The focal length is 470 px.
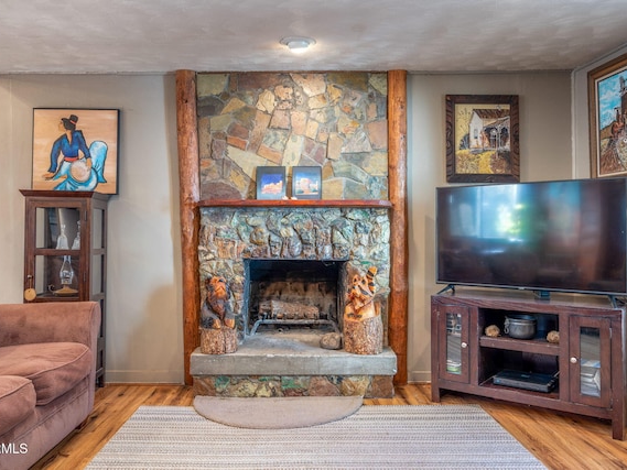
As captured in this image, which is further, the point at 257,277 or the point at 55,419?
the point at 257,277

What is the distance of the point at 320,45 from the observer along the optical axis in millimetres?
2950

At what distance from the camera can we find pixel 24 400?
6.26ft

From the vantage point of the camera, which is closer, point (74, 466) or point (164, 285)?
point (74, 466)

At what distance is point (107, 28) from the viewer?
2.63 m

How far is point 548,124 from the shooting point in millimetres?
3554

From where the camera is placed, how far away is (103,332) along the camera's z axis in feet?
11.2

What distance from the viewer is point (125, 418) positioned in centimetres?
280

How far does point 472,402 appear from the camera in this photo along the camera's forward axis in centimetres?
313

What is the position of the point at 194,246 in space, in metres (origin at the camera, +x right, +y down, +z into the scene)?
(-0.88, 0.08, 3.40)

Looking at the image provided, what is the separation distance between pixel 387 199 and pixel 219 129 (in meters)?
1.35

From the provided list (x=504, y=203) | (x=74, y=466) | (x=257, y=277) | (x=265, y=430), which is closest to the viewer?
(x=74, y=466)

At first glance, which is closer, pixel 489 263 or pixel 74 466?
pixel 74 466

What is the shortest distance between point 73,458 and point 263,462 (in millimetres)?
951

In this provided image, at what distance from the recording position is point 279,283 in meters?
3.72

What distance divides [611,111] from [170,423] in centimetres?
344

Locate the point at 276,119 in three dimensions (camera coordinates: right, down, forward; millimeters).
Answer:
(-282, -867, 3484)

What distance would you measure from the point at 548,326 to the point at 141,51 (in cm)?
323

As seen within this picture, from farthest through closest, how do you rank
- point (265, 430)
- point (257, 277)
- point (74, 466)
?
point (257, 277) > point (265, 430) > point (74, 466)

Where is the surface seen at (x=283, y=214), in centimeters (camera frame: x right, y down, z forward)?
(-21, -15, 334)

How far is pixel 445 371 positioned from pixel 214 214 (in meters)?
1.92

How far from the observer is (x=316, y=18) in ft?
8.38

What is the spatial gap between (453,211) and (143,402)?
8.11ft
